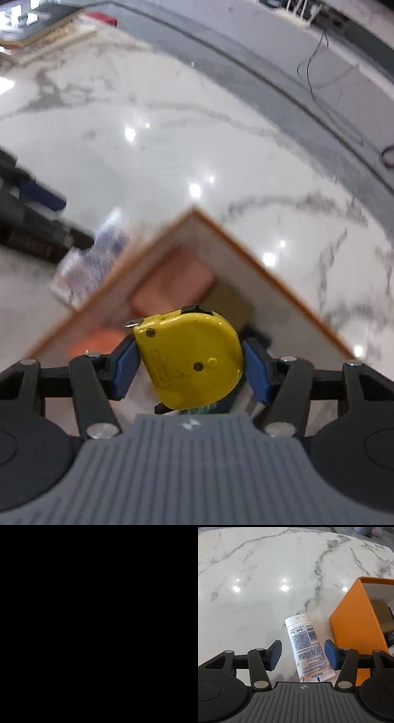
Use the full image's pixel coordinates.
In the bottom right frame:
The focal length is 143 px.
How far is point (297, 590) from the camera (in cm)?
29.2
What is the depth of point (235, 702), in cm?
4.6
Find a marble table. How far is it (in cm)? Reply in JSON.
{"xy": [245, 567], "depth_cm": 29.6}
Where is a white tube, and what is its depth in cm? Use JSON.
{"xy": [307, 645], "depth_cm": 21.4}
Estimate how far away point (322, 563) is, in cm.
35.3
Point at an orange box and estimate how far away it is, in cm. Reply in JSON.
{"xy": [352, 615], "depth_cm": 18.9}
